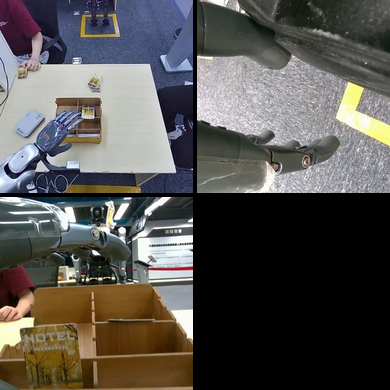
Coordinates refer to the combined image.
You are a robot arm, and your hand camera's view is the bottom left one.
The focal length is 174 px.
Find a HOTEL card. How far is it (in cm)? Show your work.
Pixel: (50, 355)
Endpoints: (25, 360), (79, 354)
Size in pixels = √((79 - 25)² + (360 - 354)²) = 54 px
Actual size ≈ 5.3 cm
Distance = focal length · actual size / size in pixels = 174 · 5.3 / 54 = 17.1 cm
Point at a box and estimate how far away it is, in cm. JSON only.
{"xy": [137, 302], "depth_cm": 27.4}
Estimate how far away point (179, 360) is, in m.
0.162
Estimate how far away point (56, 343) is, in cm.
16.2
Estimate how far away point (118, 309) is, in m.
0.278
